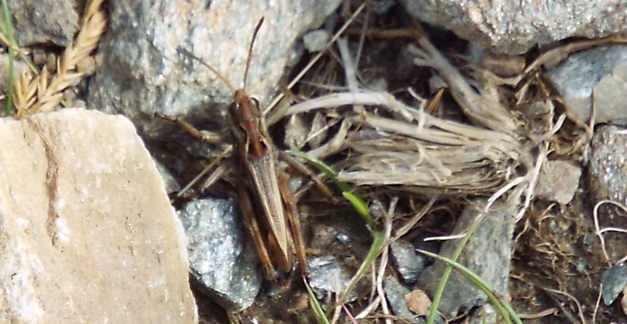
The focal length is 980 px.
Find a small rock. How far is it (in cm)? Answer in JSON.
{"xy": [474, 258], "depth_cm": 8.9}
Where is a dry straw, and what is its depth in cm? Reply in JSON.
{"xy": [428, 138], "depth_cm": 9.0}
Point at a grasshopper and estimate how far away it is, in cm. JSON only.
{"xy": [261, 180], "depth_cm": 9.1}
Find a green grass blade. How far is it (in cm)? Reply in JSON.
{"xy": [450, 269], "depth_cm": 8.3}
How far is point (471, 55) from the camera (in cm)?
9.1
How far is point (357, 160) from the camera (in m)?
0.09
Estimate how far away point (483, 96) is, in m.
0.09
